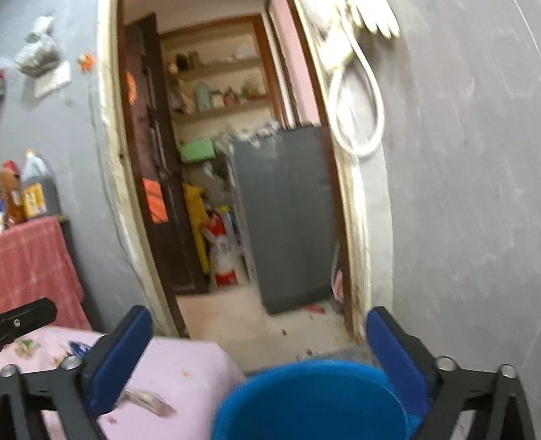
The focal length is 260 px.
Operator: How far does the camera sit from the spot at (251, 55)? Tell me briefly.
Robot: The spot at (251, 55) sits 1.794 m from the camera.
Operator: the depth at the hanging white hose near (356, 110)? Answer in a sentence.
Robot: The hanging white hose near (356, 110) appears at a camera distance of 0.733 m.
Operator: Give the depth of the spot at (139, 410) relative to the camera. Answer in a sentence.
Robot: The camera is separated from the spot at (139, 410) by 0.226 m.
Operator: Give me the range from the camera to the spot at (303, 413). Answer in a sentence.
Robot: The spot at (303, 413) has a depth from the camera of 0.363 m.
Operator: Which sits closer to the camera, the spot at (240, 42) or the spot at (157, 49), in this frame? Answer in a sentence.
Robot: In this photo, of the spot at (240, 42) and the spot at (157, 49), the one closer to the camera is the spot at (157, 49).
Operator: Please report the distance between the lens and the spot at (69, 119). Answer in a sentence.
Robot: From the lens, the spot at (69, 119) is about 0.625 m away.
